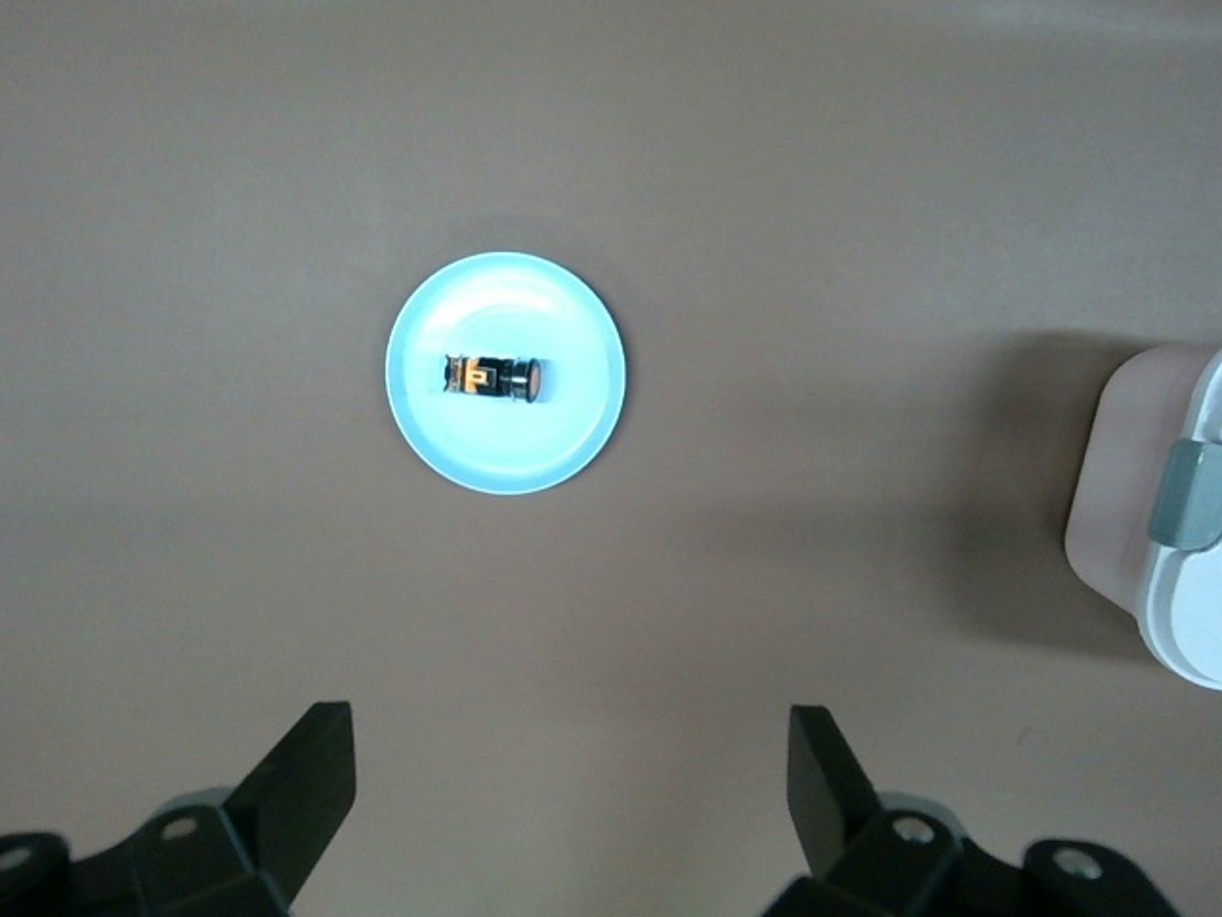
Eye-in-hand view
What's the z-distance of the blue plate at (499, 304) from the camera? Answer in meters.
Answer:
0.574
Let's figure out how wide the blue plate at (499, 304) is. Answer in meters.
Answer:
0.186
